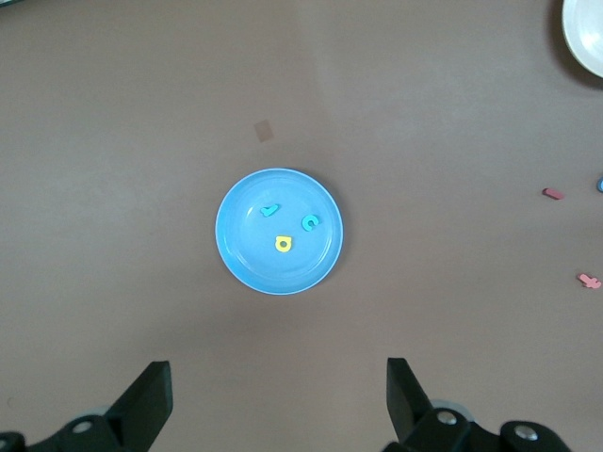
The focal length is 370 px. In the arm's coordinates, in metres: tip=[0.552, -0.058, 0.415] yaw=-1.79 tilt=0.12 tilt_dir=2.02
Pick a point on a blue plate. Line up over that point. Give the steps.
Blue plate: pixel (279, 225)
Going straight down, the gripper lands at: (322, 227)
Gap right in the picture ≈ -0.068 m
Gap up in the picture ≈ 0.003 m
Picture right, in the arm's axes = (cos(yaw), sin(yaw)) = (cos(-1.79), sin(-1.79)) = (-0.217, -0.976)
Picture up, in the arm's axes = (-sin(yaw), cos(yaw)) = (0.976, -0.217)
Move = gap right · picture right + gap up · picture up = -0.068 · (-0.217, -0.976) + 0.003 · (0.976, -0.217) = (0.018, 0.066) m
Target = tip + move = (0.552, -0.058) + (0.018, 0.066) = (0.570, 0.008) m
Distance to move = √(0.018² + 0.066²) = 0.068 m
Lined up to begin with (within 0.02 m)? 0.068 ≥ 0.02, so no
